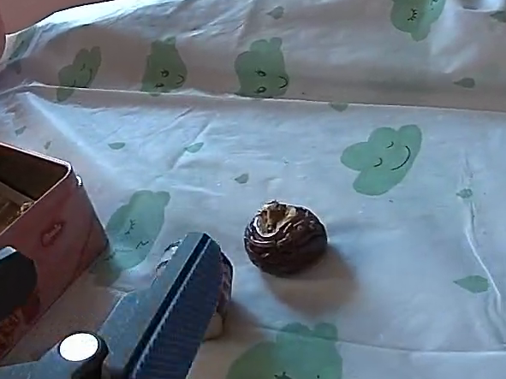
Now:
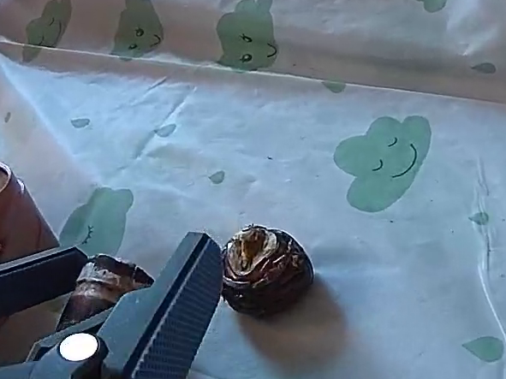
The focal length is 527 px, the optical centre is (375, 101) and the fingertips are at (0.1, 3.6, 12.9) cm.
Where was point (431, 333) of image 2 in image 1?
[427, 276]
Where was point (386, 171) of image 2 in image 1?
[385, 166]
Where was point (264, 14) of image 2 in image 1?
[275, 52]
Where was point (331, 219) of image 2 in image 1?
[340, 201]
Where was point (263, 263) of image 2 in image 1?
[285, 226]
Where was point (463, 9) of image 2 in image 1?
[445, 36]
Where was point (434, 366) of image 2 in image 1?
[431, 300]
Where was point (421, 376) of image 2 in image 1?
[420, 308]
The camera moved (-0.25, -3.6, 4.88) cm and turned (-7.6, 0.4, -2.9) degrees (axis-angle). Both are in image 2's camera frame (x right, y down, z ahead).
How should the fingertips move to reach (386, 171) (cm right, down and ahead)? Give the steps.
Match in image 1: (385, 166)
Lens distortion: small
Without the rotation = (385, 166) rotated by (7.6, -0.4, 2.9) degrees = (380, 96)
Disparity in y = 96 - 171 = -75 px
Pixels from centre = 96 - 101 = -5 px
Depth = (focal length × move down - pixels from centre × move ahead) / disparity = (527 × (-3.6) - (-5) × 4.88) / (-75) = (-1897.2 - (-24.4)) / (-75) = -1872.8 / (-75) = 25.0 cm
Right of the camera = (x - centre x) × depth / focal length = (386 - 375) × 25.0 / 527 = 0.5 cm
Down from the camera = (y - centre y) × depth / focal length = (171 - 101) × 25.0 / 527 = 3.3 cm
From the fingertips = (right, down, depth) - fingertips = (0.5, 3.3, 25.0) - (0.1, 3.6, 12.9) = (0.4, -0.3, 12.1) cm
Would closing now pinch that exact spot? no
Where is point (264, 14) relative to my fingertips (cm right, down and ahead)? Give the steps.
Match in image 1: (275, 52)
Lens distortion: small
Without the rotation = (275, 52) rotated by (7.6, -0.4, 2.9) degrees = (273, -25)
Disparity in y = -25 - 14 = -39 px
Pixels from centre = -25 - 101 = -126 px
Depth = (focal length × move down - pixels from centre × move ahead) / disparity = (527 × (-3.6) - (-126) × 4.88) / (-39) = (-1897.2 - (-614.88)) / (-39) = -1282.32 / (-39) = 32.9 cm
Right of the camera ≈ -7.1 cm
Down from the camera ≈ -5.6 cm
From the fingertips = (right, down, depth) - fingertips = (-7.1, -5.6, 32.9) - (0.1, 3.6, 12.9) = (-7.2, -9.2, 20.0) cm
Would closing now pinch that exact spot? no
